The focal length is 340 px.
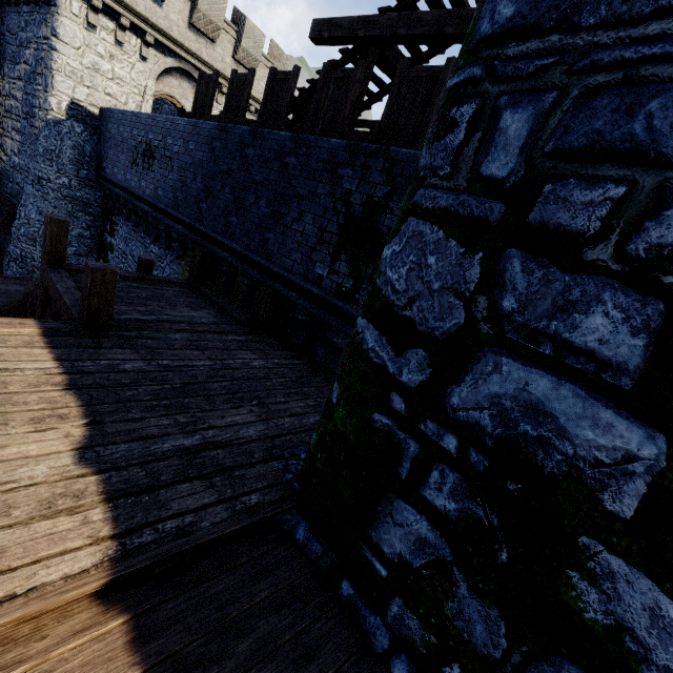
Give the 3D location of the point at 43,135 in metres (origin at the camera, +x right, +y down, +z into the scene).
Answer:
(-11.74, -8.07, 13.49)

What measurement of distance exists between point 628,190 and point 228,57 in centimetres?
2159

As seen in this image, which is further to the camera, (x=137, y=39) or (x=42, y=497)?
(x=137, y=39)

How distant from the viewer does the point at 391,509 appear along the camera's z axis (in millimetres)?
2541

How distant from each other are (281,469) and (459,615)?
6.76 feet

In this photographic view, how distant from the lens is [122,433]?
335 centimetres

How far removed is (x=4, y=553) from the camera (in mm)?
2123

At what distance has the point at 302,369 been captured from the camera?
623 centimetres

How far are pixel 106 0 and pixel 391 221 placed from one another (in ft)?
54.0

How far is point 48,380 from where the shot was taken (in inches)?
146

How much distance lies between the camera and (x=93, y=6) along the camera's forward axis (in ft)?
41.7

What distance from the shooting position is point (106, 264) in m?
4.90

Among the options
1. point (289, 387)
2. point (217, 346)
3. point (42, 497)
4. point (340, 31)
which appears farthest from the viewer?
point (340, 31)

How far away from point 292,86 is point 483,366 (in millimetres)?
8610

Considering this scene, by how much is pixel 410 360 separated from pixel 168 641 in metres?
2.37

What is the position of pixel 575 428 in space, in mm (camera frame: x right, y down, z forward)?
(1249, 480, 1757)

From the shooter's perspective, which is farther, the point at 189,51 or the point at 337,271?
the point at 189,51

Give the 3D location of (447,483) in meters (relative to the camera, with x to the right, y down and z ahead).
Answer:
(0.74, 0.98, 2.24)

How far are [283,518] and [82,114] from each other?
60.2ft

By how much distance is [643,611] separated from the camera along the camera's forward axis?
155 centimetres

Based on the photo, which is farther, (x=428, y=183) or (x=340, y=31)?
(x=340, y=31)

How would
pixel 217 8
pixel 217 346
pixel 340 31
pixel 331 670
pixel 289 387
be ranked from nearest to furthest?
pixel 331 670
pixel 289 387
pixel 217 346
pixel 340 31
pixel 217 8

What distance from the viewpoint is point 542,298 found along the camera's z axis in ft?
6.19
